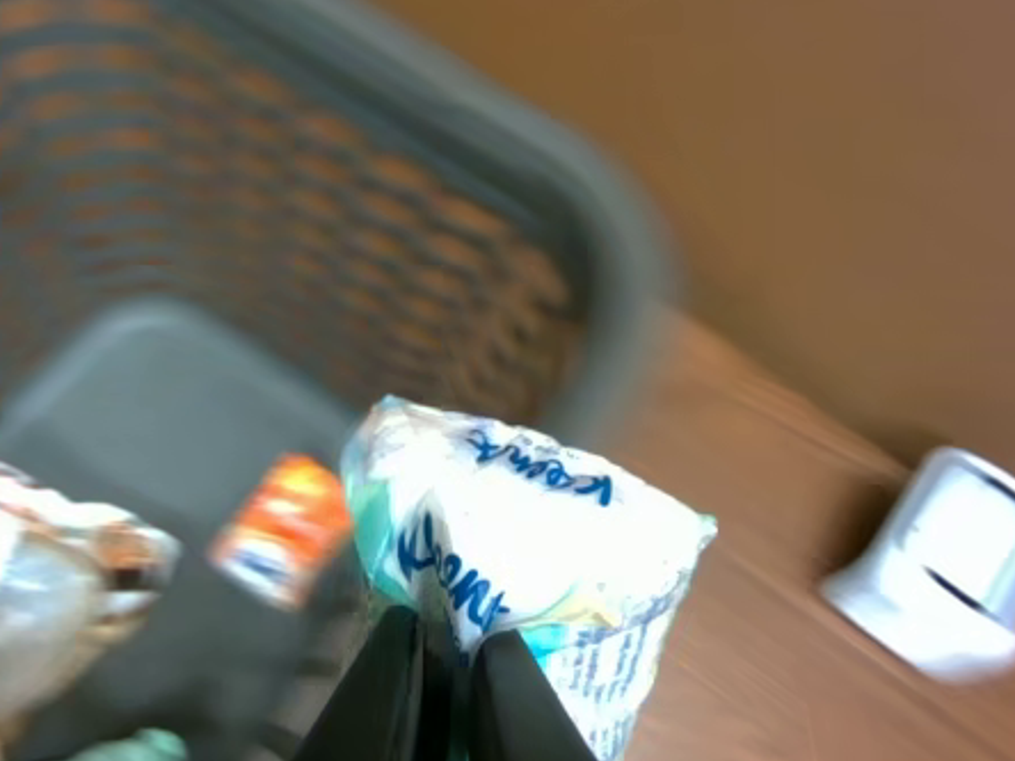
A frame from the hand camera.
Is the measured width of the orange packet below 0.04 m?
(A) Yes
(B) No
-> (B) No
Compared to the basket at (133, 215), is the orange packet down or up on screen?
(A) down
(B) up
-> (A) down
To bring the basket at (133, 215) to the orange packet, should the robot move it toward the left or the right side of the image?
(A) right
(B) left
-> (A) right
